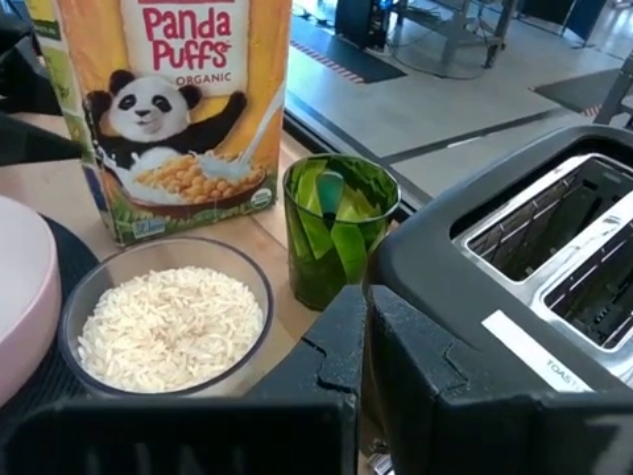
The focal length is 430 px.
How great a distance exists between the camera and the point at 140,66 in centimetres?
33.2

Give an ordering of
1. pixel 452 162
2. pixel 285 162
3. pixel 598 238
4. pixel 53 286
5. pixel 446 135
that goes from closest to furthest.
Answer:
pixel 598 238
pixel 53 286
pixel 285 162
pixel 452 162
pixel 446 135

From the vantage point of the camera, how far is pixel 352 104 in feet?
8.90

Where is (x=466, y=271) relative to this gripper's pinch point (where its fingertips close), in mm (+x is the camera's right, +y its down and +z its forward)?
(51, -3, 79)

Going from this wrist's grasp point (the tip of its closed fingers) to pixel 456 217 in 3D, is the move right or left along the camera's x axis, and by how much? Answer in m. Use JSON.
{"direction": "right", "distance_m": 0.055}

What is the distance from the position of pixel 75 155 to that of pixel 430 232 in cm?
28.1

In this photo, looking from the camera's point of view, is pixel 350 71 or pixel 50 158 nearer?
pixel 50 158

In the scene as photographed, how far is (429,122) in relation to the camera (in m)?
2.62

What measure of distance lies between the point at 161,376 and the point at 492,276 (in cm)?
14.7

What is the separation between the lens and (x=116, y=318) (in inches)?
7.55

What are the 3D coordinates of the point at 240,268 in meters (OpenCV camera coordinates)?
(-0.037, 0.015, 0.214)

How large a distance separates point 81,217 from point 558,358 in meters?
0.44

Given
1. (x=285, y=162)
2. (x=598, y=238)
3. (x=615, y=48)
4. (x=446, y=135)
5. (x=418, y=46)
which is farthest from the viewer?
(x=615, y=48)

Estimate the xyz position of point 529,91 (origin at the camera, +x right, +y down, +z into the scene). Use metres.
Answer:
(1.615, -1.106, 3.180)

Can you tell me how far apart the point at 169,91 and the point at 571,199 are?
1.019 feet

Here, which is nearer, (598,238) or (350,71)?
(598,238)

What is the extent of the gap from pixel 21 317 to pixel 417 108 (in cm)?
279.0

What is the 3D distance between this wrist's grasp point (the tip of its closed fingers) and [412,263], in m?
0.09

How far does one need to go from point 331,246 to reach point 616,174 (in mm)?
191

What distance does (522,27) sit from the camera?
4714 millimetres

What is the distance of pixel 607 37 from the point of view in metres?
4.09

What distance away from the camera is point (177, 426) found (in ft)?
0.12

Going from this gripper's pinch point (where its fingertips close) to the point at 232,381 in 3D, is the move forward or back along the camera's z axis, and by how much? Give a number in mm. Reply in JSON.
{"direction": "forward", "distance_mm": 56}

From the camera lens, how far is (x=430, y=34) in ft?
12.19

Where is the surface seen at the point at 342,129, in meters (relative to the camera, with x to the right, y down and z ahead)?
(0.148, -0.614, 2.454)

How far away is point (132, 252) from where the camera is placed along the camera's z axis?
209mm

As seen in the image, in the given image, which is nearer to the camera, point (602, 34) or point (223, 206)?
point (223, 206)
